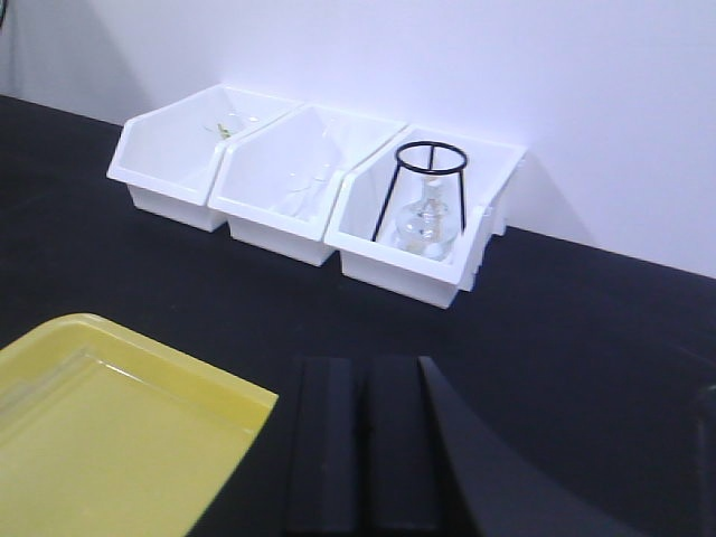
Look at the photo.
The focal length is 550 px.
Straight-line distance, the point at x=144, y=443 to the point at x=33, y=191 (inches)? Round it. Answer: roughly 20in
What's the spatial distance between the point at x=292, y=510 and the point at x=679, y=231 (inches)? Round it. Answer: roughly 28in
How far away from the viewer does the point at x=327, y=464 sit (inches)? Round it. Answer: roughly 3in
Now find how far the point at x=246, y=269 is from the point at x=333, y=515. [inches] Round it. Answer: roughly 23in
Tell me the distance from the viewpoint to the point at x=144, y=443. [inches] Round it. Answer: roughly 17in
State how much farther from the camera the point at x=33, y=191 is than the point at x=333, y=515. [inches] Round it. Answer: roughly 28in
